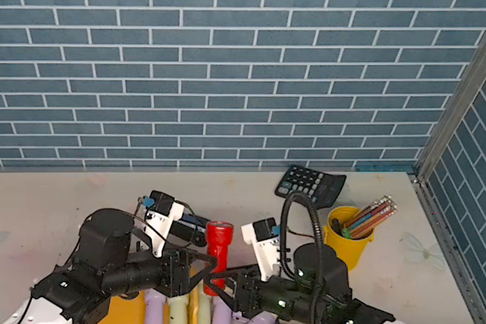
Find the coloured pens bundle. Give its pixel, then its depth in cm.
(362, 225), 97.8 cm
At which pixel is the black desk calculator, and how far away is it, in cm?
(313, 188), 117.7 cm
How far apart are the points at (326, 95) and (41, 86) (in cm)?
65.2
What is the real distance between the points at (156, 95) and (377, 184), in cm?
60.9
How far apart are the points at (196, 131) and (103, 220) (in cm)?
62.5
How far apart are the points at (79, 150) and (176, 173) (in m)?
0.259
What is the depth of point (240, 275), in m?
0.724
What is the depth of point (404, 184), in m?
1.242
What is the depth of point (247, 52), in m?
1.023
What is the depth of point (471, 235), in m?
1.096
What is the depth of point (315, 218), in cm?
58.9
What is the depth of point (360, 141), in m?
1.227
